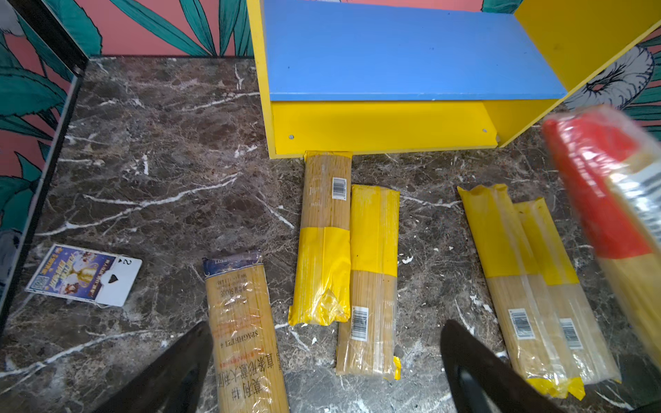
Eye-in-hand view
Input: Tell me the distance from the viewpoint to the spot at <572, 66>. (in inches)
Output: Roughly 15.2 in
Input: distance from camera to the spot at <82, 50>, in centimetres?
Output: Roughly 46.5 cm
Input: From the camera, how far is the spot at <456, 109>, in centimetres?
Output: Roughly 53.2 cm
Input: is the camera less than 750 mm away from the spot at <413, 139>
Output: Yes
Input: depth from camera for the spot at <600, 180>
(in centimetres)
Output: Roughly 18.8 cm
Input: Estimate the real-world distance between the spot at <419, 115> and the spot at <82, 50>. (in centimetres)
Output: Roughly 72.2 cm
